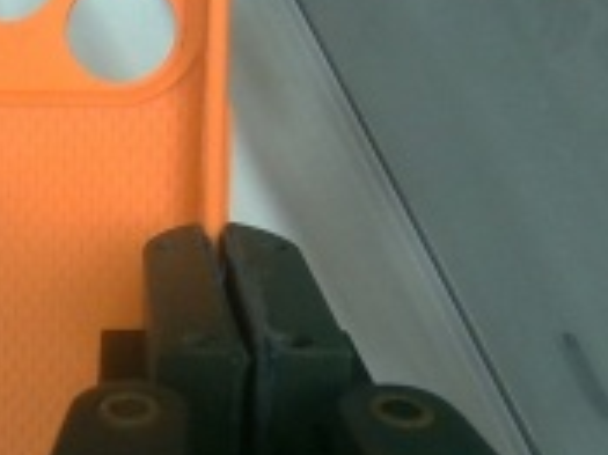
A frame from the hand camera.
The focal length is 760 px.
Operator: Tell me if the spot at pixel (442, 453) is farther away than the spot at pixel (477, 387).
Robot: no
Operator: Which sits closer to the camera, the spot at pixel (571, 286) or the spot at pixel (116, 366), in this frame? Answer in a sentence.
Robot: Of the spot at pixel (571, 286) and the spot at pixel (116, 366), the one in front from the camera's view is the spot at pixel (116, 366).
Operator: Which one's nearer, the spot at pixel (33, 265) or the spot at pixel (342, 369)? Answer in a sentence.
Robot: The nearer to the camera, of the spot at pixel (33, 265) and the spot at pixel (342, 369), is the spot at pixel (342, 369).
Operator: Distance from the spot at pixel (363, 314) to the spot at pixel (442, 453), in cm? Answer in a sentence.
Robot: The actual distance between the spot at pixel (442, 453) and the spot at pixel (363, 314) is close to 10 centimeters.
Operator: Along the viewing direction, how far away is the spot at pixel (363, 314), in cm? Answer in a sentence.
Robot: The camera depth at the spot at pixel (363, 314) is 17 centimeters.
Operator: Length of the straight line joining the spot at pixel (571, 286) and the spot at pixel (342, 369), in cm? Answer in a sentence.
Robot: The 3D distance between the spot at pixel (571, 286) and the spot at pixel (342, 369) comes to 12 centimeters.
Operator: Tell me the distance between the spot at pixel (33, 265) and the spot at pixel (477, 387). (in cm) Answer in a sentence.
Robot: The segment joining the spot at pixel (33, 265) and the spot at pixel (477, 387) has a length of 11 centimeters.
